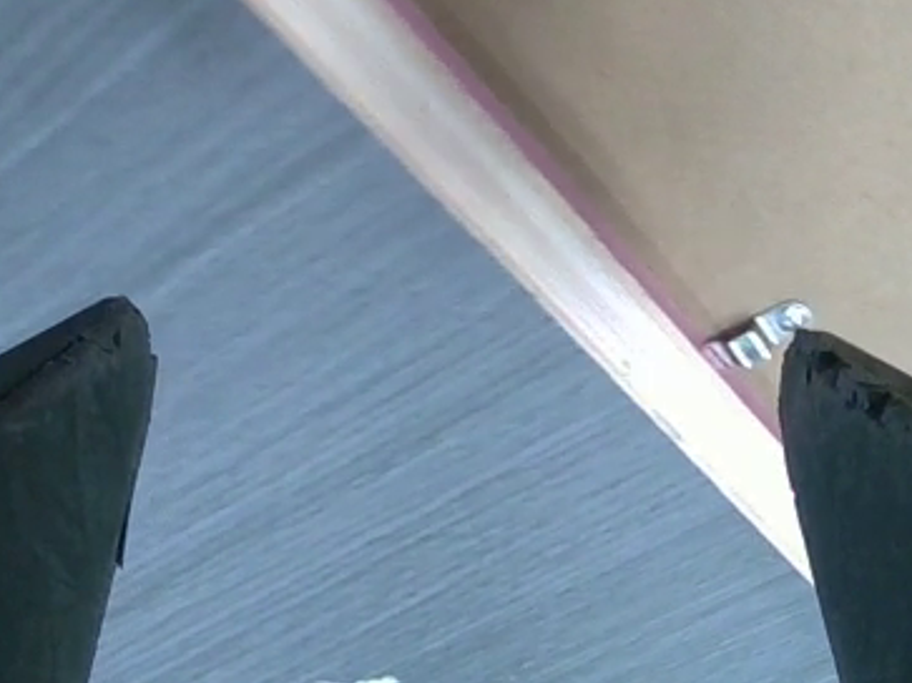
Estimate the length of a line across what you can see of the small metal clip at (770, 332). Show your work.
True span ≈ 2.0 cm
Endpoints: (716, 363), (810, 310)
Span in pixels = sqrt((810 - 716)^2 + (363 - 310)^2) = 108 px
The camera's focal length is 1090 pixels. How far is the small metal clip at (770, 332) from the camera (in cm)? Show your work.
Depth = focal length * true span / span in pixels = 1090 * 2.0 / 108 = 20.2 cm
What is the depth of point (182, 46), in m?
0.177
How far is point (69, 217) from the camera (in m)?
0.194
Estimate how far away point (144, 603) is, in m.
0.255
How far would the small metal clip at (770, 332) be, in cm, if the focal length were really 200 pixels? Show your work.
Depth = focal length * true span / span in pixels = 200 * 2.0 / 108 = 3.7 cm
